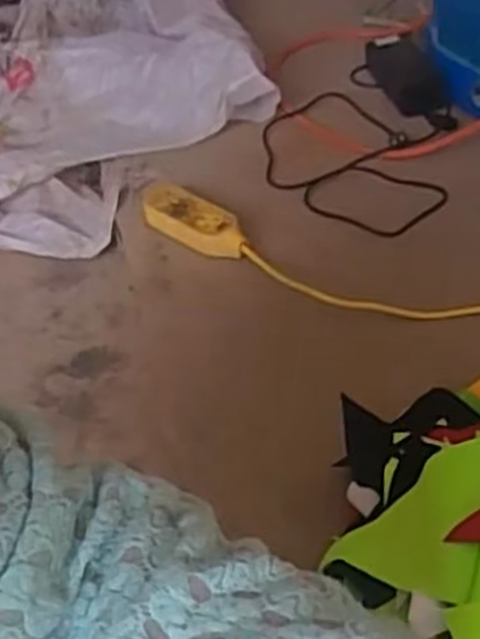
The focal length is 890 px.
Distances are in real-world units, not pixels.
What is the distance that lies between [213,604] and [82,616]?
40 millimetres

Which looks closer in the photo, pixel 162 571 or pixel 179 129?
pixel 162 571

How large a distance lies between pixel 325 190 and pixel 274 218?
79mm

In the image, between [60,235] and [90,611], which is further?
[60,235]

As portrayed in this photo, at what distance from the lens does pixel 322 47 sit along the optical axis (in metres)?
1.370

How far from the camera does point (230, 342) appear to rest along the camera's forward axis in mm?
1064

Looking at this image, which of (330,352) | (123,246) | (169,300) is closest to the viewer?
(330,352)

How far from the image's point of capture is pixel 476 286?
1.012m

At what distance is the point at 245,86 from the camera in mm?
1228

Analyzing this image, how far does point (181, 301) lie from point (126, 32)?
490mm

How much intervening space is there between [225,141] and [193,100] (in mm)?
74

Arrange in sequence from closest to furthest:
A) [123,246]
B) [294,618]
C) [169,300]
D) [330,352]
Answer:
1. [294,618]
2. [330,352]
3. [169,300]
4. [123,246]

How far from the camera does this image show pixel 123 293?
1234 mm

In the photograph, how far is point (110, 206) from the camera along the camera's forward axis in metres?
1.262

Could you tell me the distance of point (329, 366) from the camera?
0.994 meters

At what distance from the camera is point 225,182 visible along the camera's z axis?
1.227m

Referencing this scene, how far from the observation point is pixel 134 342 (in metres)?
1.149

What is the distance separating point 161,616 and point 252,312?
2.680ft

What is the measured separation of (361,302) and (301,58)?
0.514 meters

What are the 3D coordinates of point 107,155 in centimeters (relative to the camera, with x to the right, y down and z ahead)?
(-17.9, -22.5, 129.1)

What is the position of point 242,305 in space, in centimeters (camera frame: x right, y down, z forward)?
(0.5, -1.6, 107.1)

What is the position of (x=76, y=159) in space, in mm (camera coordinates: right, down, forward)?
(-224, -222, 1310)

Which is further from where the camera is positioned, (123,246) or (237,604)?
(123,246)
